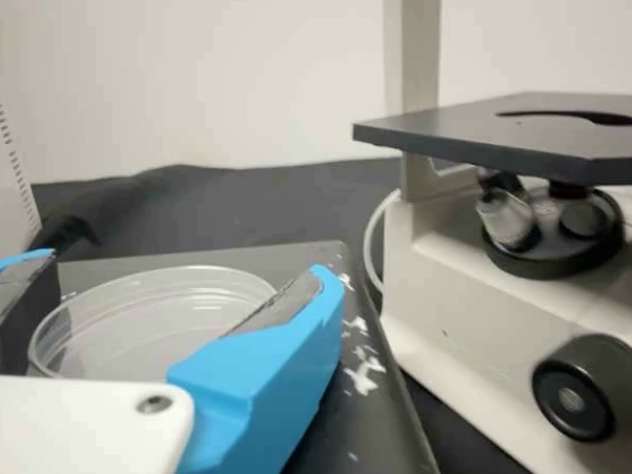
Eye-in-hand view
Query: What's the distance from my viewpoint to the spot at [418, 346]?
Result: roughly 34.6 centimetres
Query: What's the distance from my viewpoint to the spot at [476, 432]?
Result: roughly 30.2 centimetres
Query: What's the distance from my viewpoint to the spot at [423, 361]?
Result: roughly 34.0 centimetres
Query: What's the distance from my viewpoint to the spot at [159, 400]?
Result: roughly 7.0 centimetres
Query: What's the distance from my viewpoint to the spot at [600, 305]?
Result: roughly 24.1 centimetres
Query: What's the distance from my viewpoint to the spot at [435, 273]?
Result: roughly 31.8 centimetres
